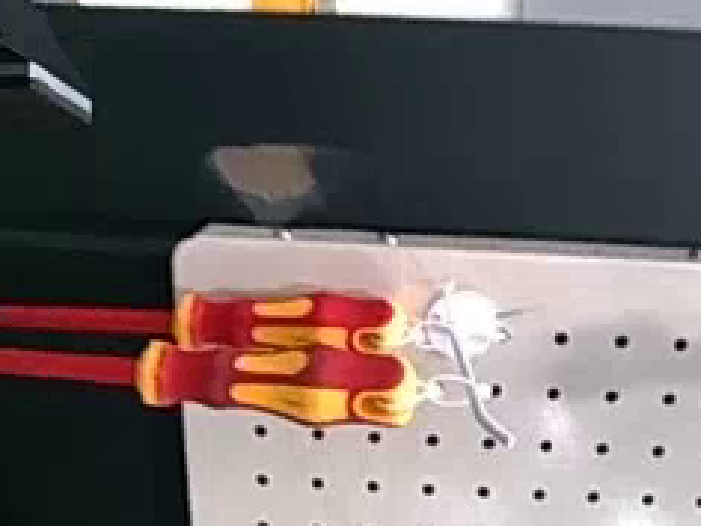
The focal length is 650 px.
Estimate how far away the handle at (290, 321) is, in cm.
28.4
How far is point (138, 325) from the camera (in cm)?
29.0
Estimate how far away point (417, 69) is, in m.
0.31
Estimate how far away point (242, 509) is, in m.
0.34
